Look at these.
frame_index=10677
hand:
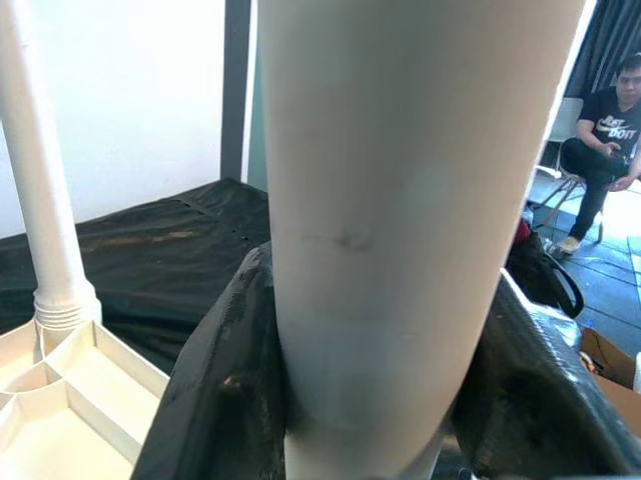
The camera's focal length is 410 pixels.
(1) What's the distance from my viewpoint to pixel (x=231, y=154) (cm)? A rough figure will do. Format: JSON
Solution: {"answer_cm": 93}
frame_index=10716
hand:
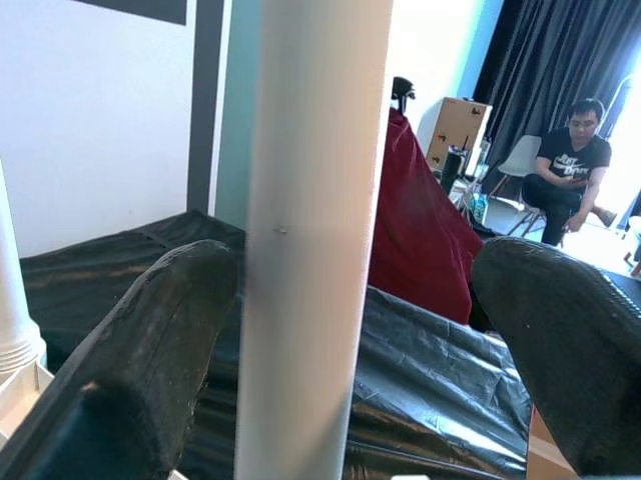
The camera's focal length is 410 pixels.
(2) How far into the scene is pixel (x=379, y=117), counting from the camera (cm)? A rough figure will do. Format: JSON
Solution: {"answer_cm": 9}
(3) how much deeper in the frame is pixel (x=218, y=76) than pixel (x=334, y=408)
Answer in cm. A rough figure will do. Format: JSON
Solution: {"answer_cm": 80}
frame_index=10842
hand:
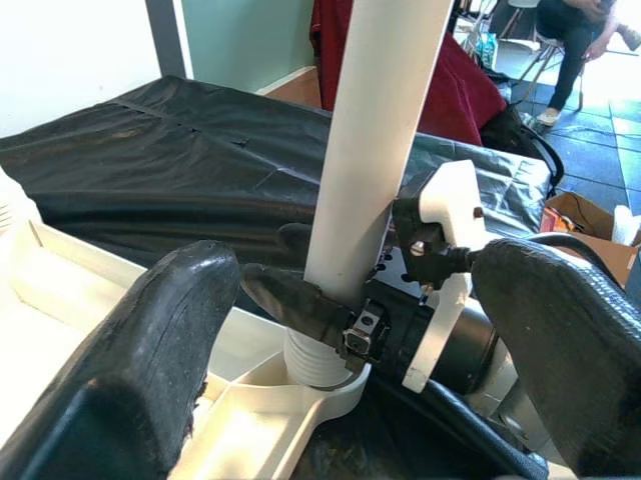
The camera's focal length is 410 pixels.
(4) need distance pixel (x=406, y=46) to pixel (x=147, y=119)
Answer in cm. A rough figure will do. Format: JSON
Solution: {"answer_cm": 64}
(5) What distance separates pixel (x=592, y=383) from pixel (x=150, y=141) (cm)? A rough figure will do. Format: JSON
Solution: {"answer_cm": 67}
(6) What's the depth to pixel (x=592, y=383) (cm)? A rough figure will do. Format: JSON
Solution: {"answer_cm": 6}
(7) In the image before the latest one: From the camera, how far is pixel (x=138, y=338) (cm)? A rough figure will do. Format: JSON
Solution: {"answer_cm": 6}
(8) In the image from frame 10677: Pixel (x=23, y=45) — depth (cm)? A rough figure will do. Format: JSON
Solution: {"answer_cm": 33}
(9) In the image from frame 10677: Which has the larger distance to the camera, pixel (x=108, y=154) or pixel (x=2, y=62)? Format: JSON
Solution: {"answer": "pixel (x=108, y=154)"}
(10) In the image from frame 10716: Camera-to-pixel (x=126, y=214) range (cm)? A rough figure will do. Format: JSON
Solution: {"answer_cm": 79}
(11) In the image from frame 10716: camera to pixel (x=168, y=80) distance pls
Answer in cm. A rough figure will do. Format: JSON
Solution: {"answer_cm": 80}
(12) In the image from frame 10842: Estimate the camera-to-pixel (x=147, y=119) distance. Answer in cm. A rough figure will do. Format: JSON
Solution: {"answer_cm": 69}
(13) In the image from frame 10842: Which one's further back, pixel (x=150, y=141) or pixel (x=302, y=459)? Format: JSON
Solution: {"answer": "pixel (x=150, y=141)"}
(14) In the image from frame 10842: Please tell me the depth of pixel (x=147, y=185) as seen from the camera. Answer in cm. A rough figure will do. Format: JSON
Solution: {"answer_cm": 53}
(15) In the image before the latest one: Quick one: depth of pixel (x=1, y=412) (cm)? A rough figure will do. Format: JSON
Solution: {"answer_cm": 37}
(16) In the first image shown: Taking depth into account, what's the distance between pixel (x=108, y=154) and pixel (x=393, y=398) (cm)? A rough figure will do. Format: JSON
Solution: {"answer_cm": 75}
